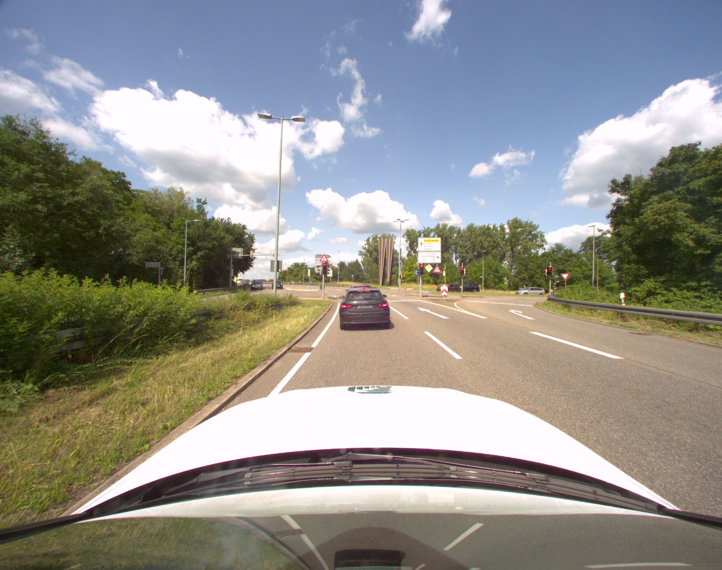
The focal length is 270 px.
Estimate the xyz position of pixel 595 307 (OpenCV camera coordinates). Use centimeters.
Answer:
(1033, 107, 1216)

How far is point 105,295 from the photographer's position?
4.42 m

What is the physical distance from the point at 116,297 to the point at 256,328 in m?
3.69

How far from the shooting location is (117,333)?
4.42 metres

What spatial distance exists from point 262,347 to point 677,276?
23798 millimetres

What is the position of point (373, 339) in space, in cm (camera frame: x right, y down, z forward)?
(19, 151, 741)

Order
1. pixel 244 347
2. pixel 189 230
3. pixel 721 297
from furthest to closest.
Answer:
1. pixel 189 230
2. pixel 721 297
3. pixel 244 347

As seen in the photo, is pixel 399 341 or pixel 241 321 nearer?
pixel 399 341

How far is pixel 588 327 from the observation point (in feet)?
31.5

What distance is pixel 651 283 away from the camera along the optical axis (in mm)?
16694

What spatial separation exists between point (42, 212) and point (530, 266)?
91104 mm

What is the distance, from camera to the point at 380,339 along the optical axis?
7.50 metres

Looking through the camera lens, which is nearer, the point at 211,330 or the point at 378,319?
the point at 211,330

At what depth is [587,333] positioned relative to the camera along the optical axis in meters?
8.52

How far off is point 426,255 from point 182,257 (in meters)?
30.2

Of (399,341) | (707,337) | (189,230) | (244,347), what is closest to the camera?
(244,347)

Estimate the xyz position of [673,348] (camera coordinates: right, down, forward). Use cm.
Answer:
(753, 157, 661)

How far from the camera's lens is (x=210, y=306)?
7.11m

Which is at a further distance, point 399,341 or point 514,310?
point 514,310

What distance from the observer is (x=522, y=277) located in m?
80.0

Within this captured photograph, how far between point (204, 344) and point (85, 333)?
6.26 feet

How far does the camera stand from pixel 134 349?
455 centimetres

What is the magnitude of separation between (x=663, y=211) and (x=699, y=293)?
504cm
